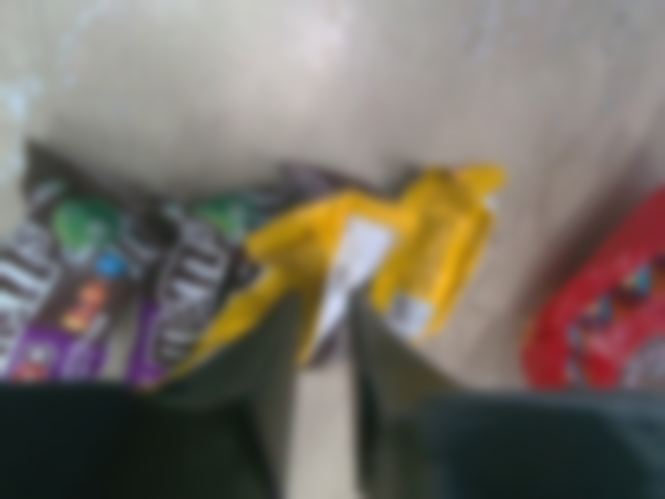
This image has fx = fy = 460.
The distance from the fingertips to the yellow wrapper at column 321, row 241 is 1.8 cm.
